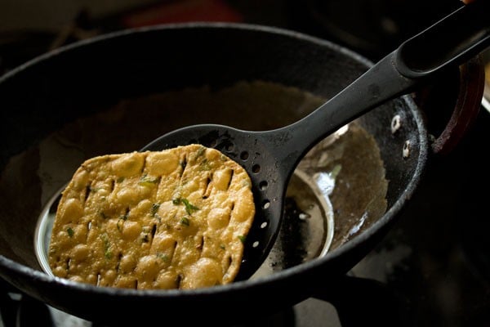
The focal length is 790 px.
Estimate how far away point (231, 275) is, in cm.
46.2
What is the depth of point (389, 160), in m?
0.54
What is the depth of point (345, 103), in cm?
49.7
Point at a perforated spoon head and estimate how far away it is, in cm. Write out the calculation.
Location: (257, 174)
Endpoints: (210, 125), (275, 238)
Size in the image = √((275 - 210)² + (238 - 125)²) = 130 px
Real size ≈ 8.5 cm
Depth = focal length × real size / size in the image = 790 × 8.5 / 130 = 51.7 cm
